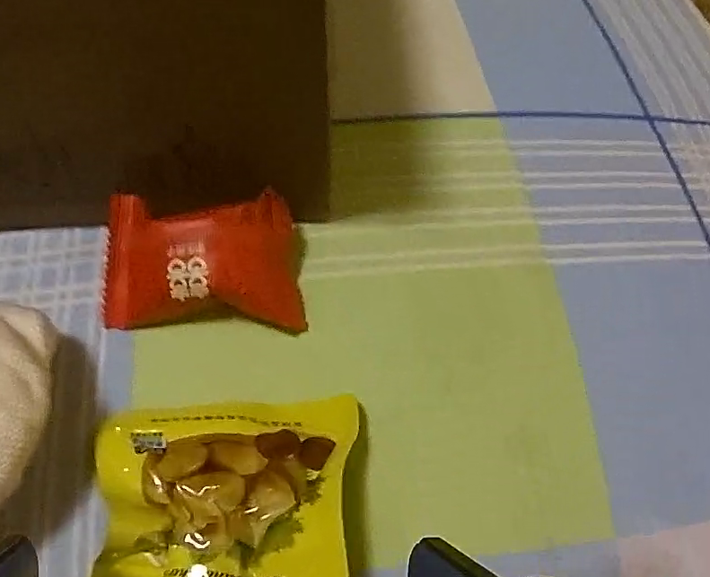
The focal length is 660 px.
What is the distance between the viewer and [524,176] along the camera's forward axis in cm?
26.1

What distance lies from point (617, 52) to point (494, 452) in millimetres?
224

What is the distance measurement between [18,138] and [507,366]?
6.95 inches

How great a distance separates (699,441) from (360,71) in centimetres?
20.3

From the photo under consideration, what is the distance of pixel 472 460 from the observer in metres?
0.198

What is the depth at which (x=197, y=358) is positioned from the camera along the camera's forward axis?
0.214 m

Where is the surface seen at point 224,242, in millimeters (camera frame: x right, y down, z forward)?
(-41, -15, 210)

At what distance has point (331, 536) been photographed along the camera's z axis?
0.160 metres

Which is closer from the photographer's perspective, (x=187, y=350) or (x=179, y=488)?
(x=179, y=488)

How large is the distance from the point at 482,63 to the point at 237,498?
0.225 m

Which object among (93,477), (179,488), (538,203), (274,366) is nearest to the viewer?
(179,488)

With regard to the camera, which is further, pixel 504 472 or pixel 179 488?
pixel 504 472

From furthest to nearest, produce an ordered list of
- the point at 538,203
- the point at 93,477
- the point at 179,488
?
the point at 538,203 > the point at 93,477 > the point at 179,488

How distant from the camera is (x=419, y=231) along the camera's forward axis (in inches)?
9.60

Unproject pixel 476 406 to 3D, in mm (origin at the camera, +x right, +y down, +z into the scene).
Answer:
(39, 36, 208)

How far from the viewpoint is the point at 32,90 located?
0.181 meters

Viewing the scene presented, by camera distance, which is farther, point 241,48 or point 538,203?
point 538,203

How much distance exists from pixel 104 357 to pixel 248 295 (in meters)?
0.054

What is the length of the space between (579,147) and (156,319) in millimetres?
185

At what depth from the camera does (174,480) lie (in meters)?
0.170

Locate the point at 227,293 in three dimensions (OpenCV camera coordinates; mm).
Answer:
(-40, 2, 209)

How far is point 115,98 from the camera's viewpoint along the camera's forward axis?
0.188 meters

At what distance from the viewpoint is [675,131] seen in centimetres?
28.2
